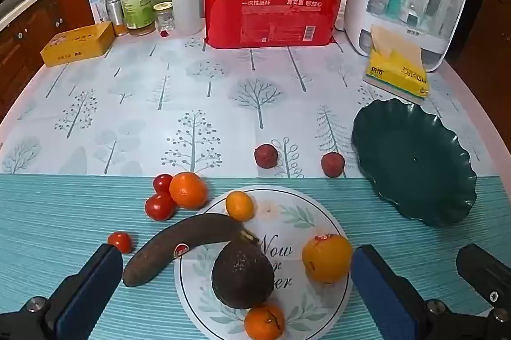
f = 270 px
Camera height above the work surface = 29.4 centimetres.
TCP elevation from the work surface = 16.7 centimetres.
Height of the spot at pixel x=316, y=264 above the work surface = 3.5 centimetres.
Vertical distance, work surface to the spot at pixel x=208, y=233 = 2.0 centimetres.
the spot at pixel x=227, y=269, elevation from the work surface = 4.9 centimetres.
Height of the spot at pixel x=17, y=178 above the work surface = 0.0 centimetres.
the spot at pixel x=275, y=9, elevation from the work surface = 9.6 centimetres.
